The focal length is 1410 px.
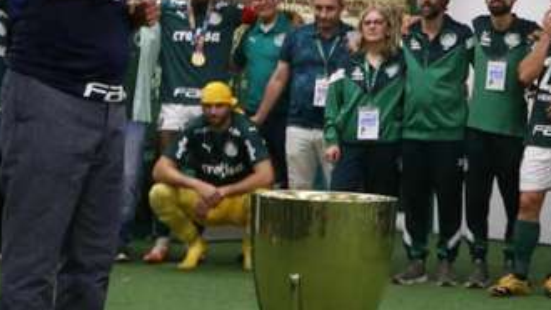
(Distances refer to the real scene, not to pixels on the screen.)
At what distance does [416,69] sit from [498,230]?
130 inches

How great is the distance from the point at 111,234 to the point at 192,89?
4.86 meters

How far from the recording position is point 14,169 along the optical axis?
3.55 metres

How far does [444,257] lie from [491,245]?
264cm

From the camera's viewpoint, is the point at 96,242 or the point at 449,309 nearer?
the point at 96,242

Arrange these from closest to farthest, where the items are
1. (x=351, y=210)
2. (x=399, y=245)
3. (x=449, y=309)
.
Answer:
1. (x=351, y=210)
2. (x=449, y=309)
3. (x=399, y=245)

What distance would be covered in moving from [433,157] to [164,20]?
2068mm

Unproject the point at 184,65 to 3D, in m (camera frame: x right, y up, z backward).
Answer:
(-0.55, 0.54, -8.61)

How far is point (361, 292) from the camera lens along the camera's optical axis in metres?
2.84

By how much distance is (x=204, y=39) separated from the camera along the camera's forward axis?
28.3 ft

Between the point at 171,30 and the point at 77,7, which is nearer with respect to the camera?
the point at 77,7

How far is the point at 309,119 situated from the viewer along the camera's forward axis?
834 centimetres

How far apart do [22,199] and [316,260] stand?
3.37 ft

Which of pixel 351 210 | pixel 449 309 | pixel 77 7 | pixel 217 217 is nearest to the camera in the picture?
pixel 351 210

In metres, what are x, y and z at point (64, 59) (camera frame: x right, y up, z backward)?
(-0.52, 0.24, -3.53)

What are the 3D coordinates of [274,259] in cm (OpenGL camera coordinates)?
(0, -21, -284)

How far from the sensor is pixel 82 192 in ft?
12.1

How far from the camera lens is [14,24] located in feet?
11.9

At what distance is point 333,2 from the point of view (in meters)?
8.12

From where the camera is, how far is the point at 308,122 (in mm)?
8355

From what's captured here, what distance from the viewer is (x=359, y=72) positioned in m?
7.69

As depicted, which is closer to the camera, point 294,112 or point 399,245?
point 294,112

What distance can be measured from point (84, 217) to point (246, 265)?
14.1ft
